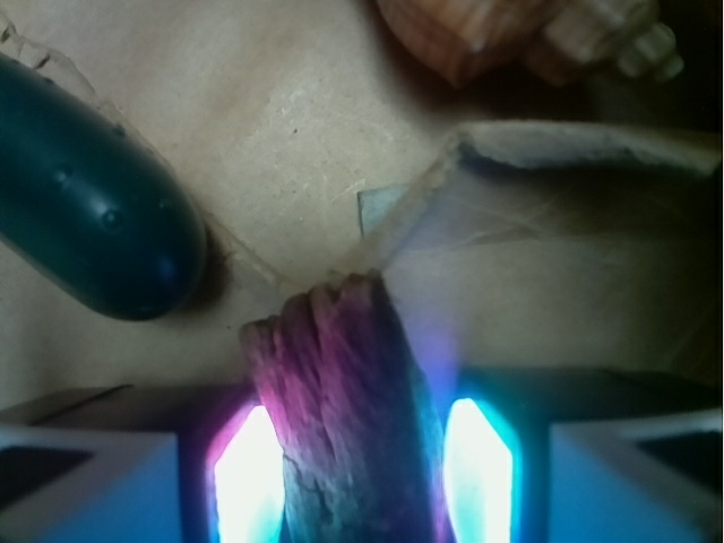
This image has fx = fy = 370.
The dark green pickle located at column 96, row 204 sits 3.9 centimetres from the camera.
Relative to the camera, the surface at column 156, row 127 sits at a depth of 5.8 centimetres.
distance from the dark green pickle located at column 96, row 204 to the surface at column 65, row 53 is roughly 4.0 centimetres
